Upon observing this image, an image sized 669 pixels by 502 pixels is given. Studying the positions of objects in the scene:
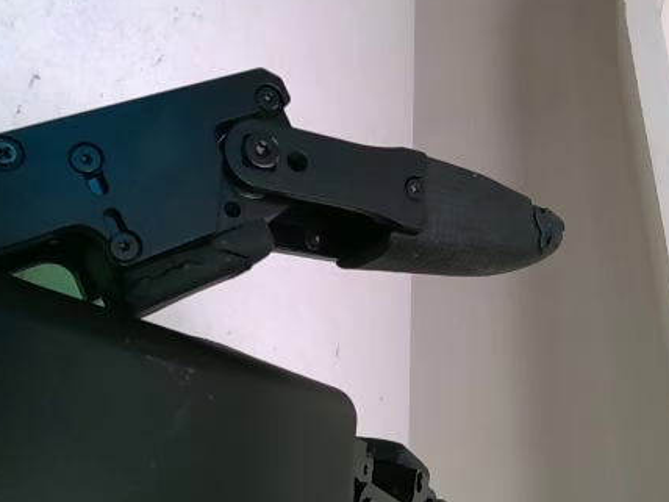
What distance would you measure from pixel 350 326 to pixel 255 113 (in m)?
0.447

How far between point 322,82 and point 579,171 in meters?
0.415

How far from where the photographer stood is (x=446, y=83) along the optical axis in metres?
0.853

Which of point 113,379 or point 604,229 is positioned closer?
point 113,379

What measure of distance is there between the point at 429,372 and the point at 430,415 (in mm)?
48

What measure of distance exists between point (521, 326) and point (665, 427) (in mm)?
175

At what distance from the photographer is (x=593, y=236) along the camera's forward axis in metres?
0.741

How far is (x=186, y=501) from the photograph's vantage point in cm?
6.7

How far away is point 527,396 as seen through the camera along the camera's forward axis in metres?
0.700

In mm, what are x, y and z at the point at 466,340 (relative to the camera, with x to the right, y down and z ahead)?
(154, 104, 729)

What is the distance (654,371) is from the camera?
0.676 meters

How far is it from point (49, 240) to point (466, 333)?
69.0 cm

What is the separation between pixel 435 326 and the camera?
738 millimetres

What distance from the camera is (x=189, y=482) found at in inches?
2.66

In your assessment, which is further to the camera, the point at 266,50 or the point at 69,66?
the point at 266,50

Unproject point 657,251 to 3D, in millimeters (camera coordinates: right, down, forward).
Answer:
(331, 0, 645)

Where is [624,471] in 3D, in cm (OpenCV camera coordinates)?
(30.2, 23.0, 65.5)

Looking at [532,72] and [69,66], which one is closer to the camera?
[69,66]

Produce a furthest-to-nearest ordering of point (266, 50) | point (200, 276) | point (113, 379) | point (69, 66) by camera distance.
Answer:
1. point (266, 50)
2. point (69, 66)
3. point (200, 276)
4. point (113, 379)

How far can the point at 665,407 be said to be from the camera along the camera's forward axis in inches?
25.90

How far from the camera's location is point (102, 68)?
0.831ft

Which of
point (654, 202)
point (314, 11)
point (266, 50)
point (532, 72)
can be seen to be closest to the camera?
point (266, 50)

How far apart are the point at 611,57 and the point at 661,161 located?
0.250 metres
